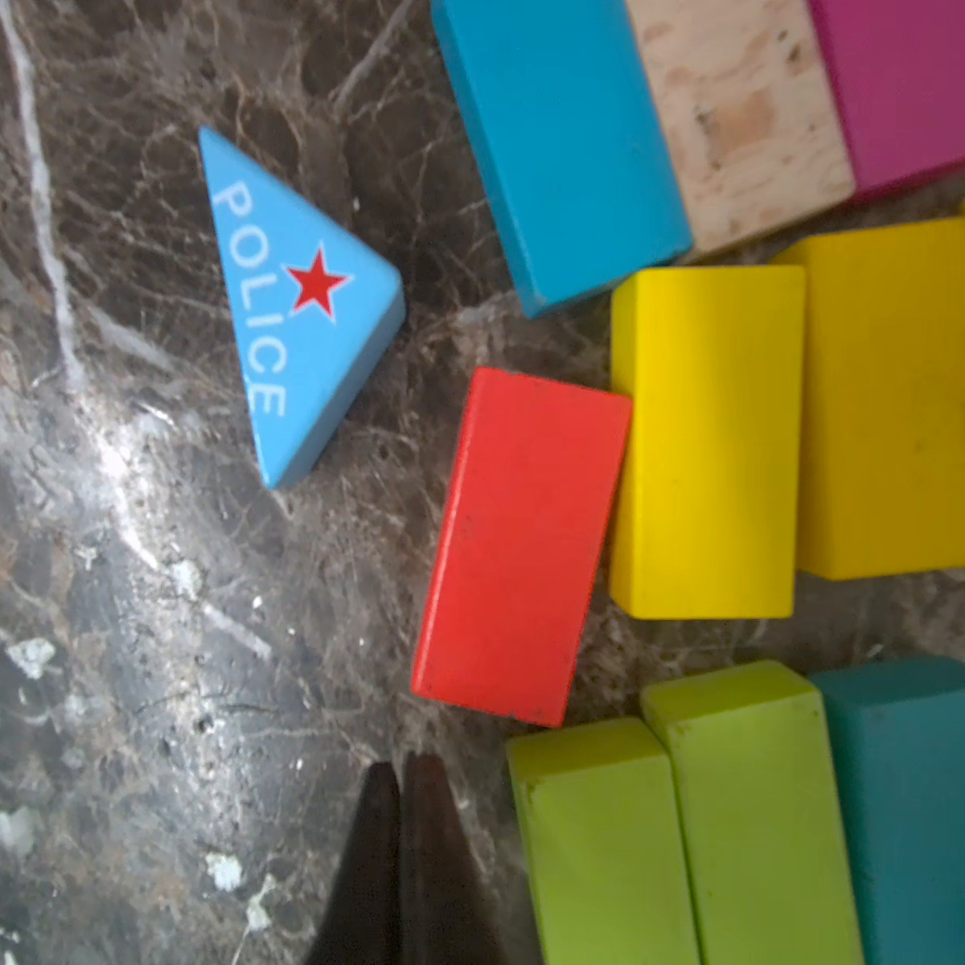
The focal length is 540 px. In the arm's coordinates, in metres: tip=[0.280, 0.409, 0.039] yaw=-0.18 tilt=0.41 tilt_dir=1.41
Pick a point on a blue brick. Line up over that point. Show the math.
Blue brick: pixel (544, 62)
Going straight down, the gripper lands at: (409, 717)
Gap right in the picture ≈ 0.023 m
Gap up in the picture ≈ 0.119 m
Picture right, in the arm's axes = (cos(yaw), sin(yaw)) = (cos(-0.18), sin(-0.18)) = (0.984, -0.179)
Picture up, in the arm's axes = (-sin(yaw), cos(yaw)) = (0.179, 0.984)
Move = gap right × picture right + gap up × picture up = 0.023 × (0.984, -0.179) + 0.119 × (0.179, 0.984) = (0.044, 0.113) m
New position = tip + move = (0.280, 0.409) + (0.044, 0.113) = (0.324, 0.522) m
Distance to move = √(0.044² + 0.113²) = 0.121 m
Already lined up (within 0.02 m)? 0.121 ≥ 0.02, so no
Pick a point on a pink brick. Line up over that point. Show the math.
Pink brick: pixel (918, 58)
Going straight down, the gripper lands at: (409, 717)
Gap right in the picture ≈ 0.088 m
Gap up in the picture ≈ 0.119 m
Picture right, in the arm's axes = (cos(yaw), sin(yaw)) = (cos(-0.18), sin(-0.18)) = (0.984, -0.179)
Picture up, in the arm's axes = (-sin(yaw), cos(yaw)) = (0.179, 0.984)
Move = gap right × picture right + gap up × picture up = 0.088 × (0.984, -0.179) + 0.119 × (0.179, 0.984) = (0.108, 0.101) m
New position = tip + move = (0.280, 0.409) + (0.108, 0.101) = (0.388, 0.510) m
Distance to move = √(0.108² + 0.101²) = 0.148 m
Already lined up (within 0.02 m)? 0.148 ≥ 0.02, so no
